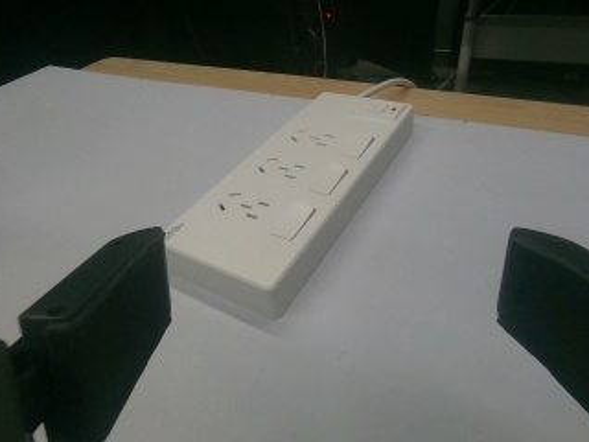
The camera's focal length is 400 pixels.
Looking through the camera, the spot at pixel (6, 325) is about 23 cm away.
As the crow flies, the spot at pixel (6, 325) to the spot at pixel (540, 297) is 26 cm.
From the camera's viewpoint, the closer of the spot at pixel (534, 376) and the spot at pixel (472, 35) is the spot at pixel (534, 376).
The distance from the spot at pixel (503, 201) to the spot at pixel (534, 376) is 12 cm.
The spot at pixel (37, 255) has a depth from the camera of 27 cm.
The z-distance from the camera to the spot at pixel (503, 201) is 26 cm.
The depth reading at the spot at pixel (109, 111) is 45 cm.
